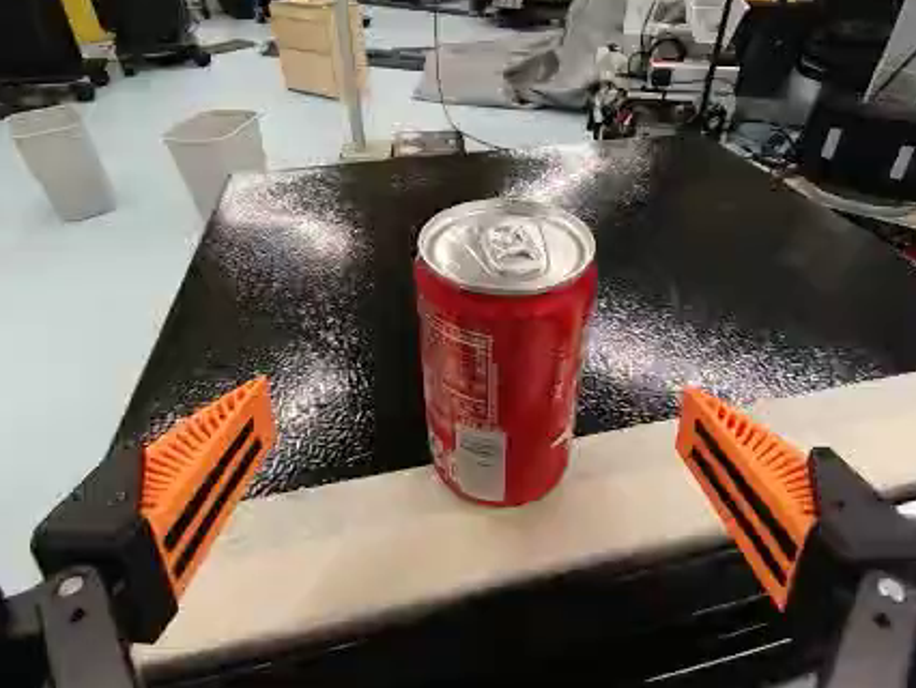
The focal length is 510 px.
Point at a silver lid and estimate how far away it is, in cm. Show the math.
Position in the image: (506, 248)
Endpoints: (420, 246), (594, 246)
Apparent size = 594 - 420 = 174 px
Real size: about 5.3 cm
Distance from the camera = focal length * real size / apparent size = 510 * 5.3 / 174 = 15.5 cm
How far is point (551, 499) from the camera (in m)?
0.200
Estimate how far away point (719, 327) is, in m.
0.286
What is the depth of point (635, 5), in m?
2.129
